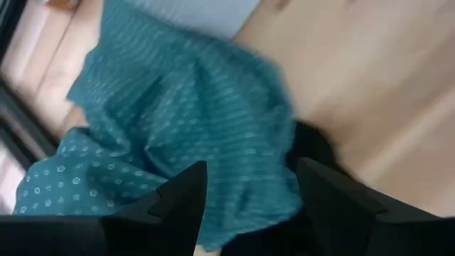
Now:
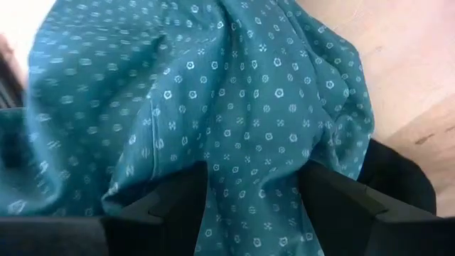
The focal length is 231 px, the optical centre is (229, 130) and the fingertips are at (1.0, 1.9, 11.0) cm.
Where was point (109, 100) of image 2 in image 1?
[140, 113]
